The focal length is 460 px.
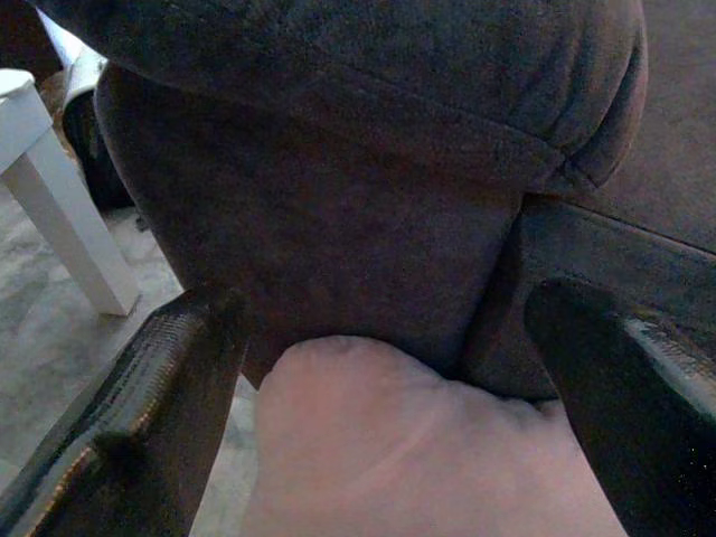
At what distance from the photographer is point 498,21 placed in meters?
0.139

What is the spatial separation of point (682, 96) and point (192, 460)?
1.064ft

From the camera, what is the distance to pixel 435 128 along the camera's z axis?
0.535 feet

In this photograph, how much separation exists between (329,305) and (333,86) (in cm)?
18.0

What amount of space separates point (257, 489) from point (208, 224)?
0.201 m

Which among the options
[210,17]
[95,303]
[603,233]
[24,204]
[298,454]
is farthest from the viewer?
[95,303]

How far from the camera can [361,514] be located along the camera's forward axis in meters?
0.296

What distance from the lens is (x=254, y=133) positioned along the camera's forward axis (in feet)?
0.653

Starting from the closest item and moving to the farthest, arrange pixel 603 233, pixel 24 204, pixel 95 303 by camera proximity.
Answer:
pixel 603 233 → pixel 24 204 → pixel 95 303

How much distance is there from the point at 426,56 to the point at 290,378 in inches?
9.37

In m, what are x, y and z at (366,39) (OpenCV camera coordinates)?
(0.001, -0.071, 0.138)

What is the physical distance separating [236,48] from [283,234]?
123mm

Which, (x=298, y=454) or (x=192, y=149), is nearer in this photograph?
(x=192, y=149)

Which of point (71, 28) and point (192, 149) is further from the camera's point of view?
point (192, 149)

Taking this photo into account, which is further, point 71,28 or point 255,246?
point 255,246

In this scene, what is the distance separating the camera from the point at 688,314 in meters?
0.263

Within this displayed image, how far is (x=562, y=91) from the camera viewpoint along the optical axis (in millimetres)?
153

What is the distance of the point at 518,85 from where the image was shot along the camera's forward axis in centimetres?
15.0

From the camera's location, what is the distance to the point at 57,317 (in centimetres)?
72.0

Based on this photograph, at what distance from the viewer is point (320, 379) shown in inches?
12.29

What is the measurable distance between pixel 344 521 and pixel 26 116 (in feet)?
1.667

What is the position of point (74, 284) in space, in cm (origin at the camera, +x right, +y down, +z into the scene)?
(-49.1, 2.8, 76.3)

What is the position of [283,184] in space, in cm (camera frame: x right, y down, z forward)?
(-3.9, -4.2, 22.3)
